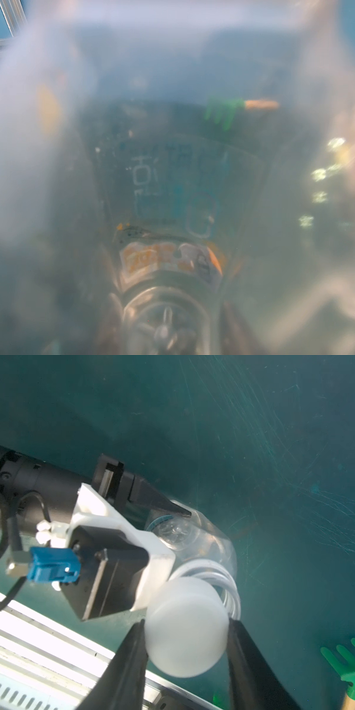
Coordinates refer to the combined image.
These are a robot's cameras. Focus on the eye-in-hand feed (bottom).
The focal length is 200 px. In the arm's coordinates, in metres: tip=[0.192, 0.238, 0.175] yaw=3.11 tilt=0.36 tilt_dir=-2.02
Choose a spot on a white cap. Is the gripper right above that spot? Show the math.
White cap: pixel (185, 641)
Going straight down, the gripper lands at: (180, 635)
Gap right in the picture: about 0.001 m
Gap up in the picture: about 0.003 m
Picture right, in the arm's axes = (cos(yaw), sin(yaw)) = (cos(3.11), sin(3.11)) = (-1.000, 0.032)
Picture up, in the arm's axes = (-sin(yaw), cos(yaw)) = (-0.032, -1.000)
Move = gap right * picture right + gap up * picture up = 0.001 * (-1.000, 0.032) + 0.003 * (-0.032, -1.000) = (-0.001, -0.003) m
Goal = tip + move = (0.192, 0.238) + (-0.001, -0.003) = (0.191, 0.235) m
Length of the move = sqrt((-0.001)^2 + (-0.003)^2) = 0.003 m
Lined up (within 0.02 m)? 0.003 < 0.02, so yes
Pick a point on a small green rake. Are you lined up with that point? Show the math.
Small green rake: pixel (353, 665)
Going straight down, the gripper lands at: (180, 635)
Gap right in the picture: about 0.285 m
Gap up in the picture: about -0.173 m
Picture right, in the arm's axes = (cos(yaw), sin(yaw)) = (cos(3.11), sin(3.11)) = (-1.000, 0.032)
Picture up, in the arm's axes = (-sin(yaw), cos(yaw)) = (-0.032, -1.000)
Move = gap right * picture right + gap up * picture up = 0.285 * (-1.000, 0.032) + (-0.173) * (-0.032, -1.000) = (-0.279, 0.182) m
Goal = tip + move = (0.192, 0.238) + (-0.279, 0.182) = (-0.087, 0.420) m
Length of the move = sqrt((-0.279)^2 + 0.182^2) = 0.333 m
Lined up (within 0.02 m)? 0.333 >= 0.02, so no
